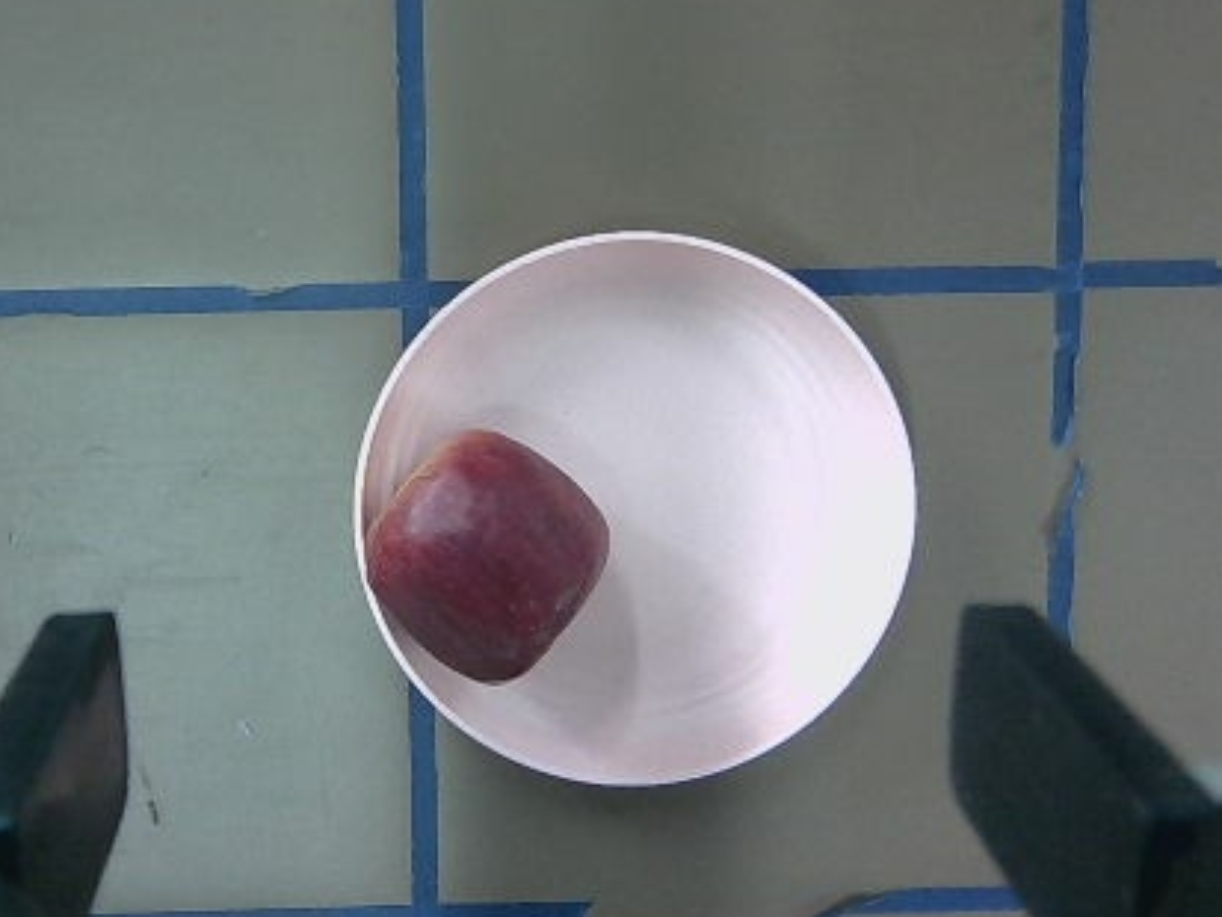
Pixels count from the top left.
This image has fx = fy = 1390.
With a close-up lens at one fixed working distance, which of the apple or the plate at (738, 465) would take more scanning to image completely?

The plate.

Would making a life-size cutout of the plate at (738, 465) as large as the apple really is require scaling it down?

Yes.

